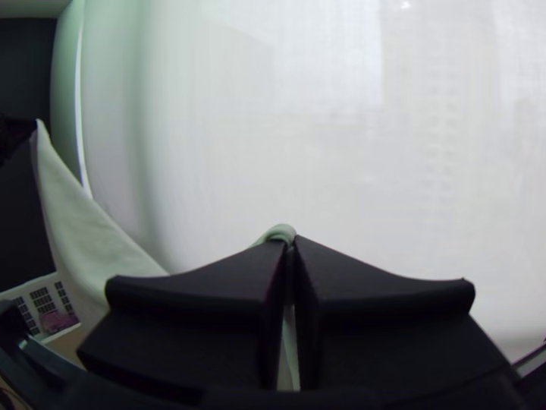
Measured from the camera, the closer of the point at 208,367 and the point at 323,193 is the point at 208,367.
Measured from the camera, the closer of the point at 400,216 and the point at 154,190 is the point at 400,216.
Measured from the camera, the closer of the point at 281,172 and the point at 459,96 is the point at 459,96.
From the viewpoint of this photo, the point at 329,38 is three hundred fifty-three millimetres away.
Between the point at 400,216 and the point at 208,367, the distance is four hundred thirty-six millimetres.
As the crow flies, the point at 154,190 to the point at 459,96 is seven hundred thirty-seven millimetres.
